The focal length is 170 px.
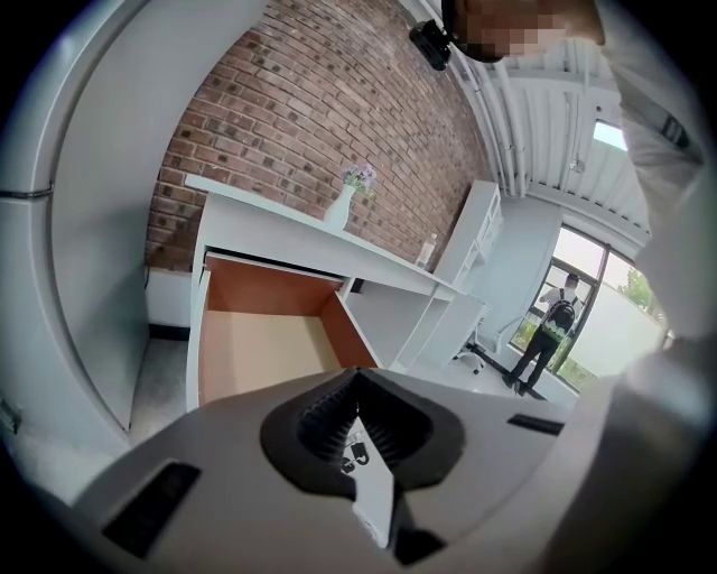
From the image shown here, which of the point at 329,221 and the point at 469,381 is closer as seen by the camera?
the point at 329,221

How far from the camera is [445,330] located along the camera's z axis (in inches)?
58.94

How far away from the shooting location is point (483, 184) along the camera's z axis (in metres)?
1.37

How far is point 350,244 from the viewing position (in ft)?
1.16

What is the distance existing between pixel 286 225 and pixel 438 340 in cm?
167.0

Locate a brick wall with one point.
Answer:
(304, 125)

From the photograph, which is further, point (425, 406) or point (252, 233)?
point (252, 233)

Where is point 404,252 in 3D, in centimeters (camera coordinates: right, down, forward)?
(38.7, -28.7, 136.0)

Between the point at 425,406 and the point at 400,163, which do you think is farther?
the point at 400,163

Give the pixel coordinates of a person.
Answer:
(549, 338)

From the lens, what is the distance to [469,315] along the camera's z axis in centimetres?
136.0

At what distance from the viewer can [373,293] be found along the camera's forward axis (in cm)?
101.6

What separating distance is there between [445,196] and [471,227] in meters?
0.40

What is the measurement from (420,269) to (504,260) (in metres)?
2.59

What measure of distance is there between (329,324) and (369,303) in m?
0.63

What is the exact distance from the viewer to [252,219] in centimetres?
22.3

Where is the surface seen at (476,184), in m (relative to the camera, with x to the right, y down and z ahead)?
(1.249, -1.088, 1.414)

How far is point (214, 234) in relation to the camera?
0.20m

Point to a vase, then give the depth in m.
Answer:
[338, 210], 0.682 m

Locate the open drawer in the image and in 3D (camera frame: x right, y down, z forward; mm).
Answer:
(263,349), at (-187, 123, 301)

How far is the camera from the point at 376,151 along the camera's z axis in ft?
2.66
